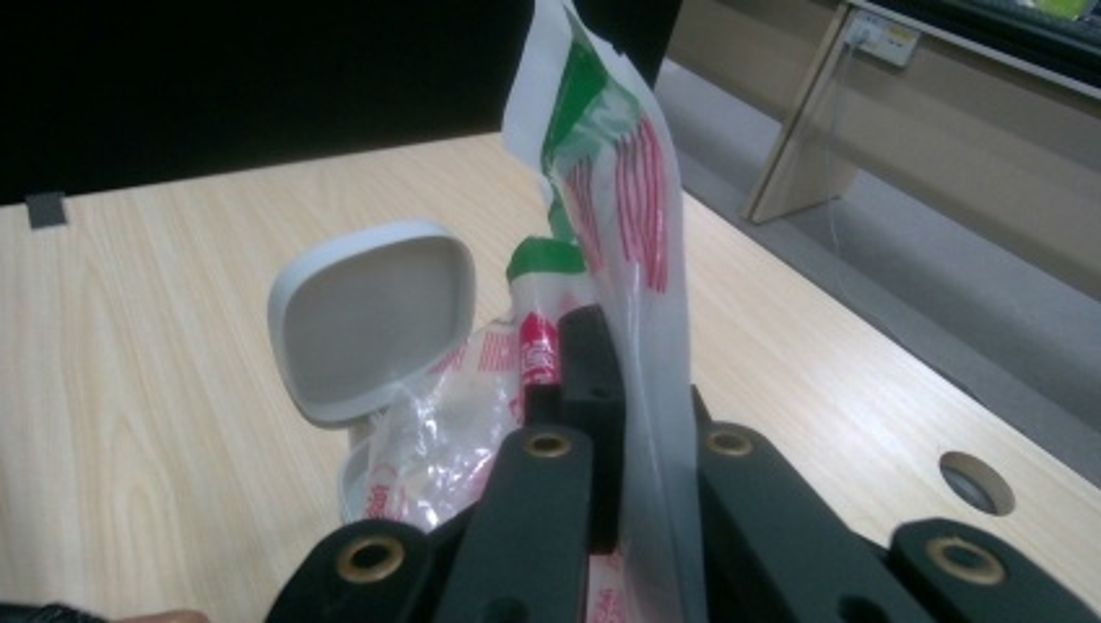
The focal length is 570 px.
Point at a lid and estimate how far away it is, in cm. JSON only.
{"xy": [370, 317], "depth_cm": 19.7}
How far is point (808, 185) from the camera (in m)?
1.809
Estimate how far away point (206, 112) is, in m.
0.690
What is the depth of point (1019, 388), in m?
1.468
